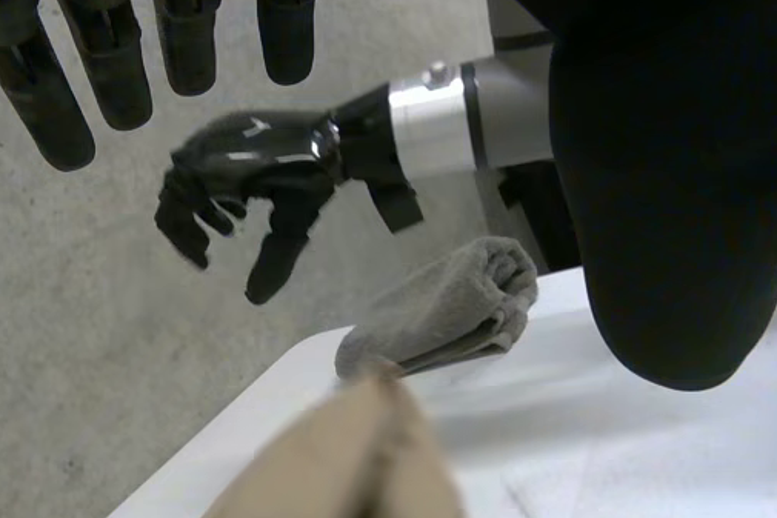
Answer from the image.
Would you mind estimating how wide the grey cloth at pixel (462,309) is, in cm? about 9.7 cm
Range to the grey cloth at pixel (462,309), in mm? about 591 mm
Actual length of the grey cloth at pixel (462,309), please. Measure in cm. about 24.2 cm
